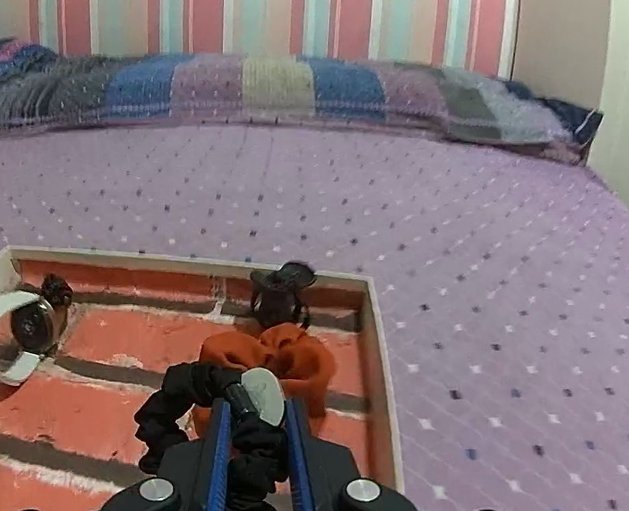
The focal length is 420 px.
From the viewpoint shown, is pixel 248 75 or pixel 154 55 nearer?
pixel 248 75

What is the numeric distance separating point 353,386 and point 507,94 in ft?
4.17

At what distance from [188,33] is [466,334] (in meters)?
1.50

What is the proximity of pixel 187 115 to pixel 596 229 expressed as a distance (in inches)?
33.92

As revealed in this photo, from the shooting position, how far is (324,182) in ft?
1.98

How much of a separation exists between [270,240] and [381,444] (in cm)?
26.4

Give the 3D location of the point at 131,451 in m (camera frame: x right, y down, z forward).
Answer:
(-0.102, 0.110, 0.203)

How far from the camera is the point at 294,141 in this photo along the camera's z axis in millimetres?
804

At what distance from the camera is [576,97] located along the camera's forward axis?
1050 mm

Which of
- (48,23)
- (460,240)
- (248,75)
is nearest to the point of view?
(460,240)

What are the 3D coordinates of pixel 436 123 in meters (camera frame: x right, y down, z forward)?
(0.302, -0.324, 0.963)

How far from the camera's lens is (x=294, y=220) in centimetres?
48.1

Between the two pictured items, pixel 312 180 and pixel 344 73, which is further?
pixel 344 73

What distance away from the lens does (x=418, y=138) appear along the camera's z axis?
941 millimetres

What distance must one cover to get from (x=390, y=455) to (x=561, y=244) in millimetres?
473

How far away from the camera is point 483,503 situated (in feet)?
0.65

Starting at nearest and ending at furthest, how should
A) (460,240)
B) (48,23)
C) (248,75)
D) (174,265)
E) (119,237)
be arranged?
(174,265) < (119,237) < (460,240) < (248,75) < (48,23)

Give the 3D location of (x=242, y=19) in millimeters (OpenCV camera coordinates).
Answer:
(-231, -882, 1365)

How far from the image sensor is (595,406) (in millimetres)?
269

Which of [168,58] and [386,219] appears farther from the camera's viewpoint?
[168,58]

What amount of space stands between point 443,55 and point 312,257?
54.91 inches

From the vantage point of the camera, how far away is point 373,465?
0.710 ft

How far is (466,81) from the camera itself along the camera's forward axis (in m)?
1.14
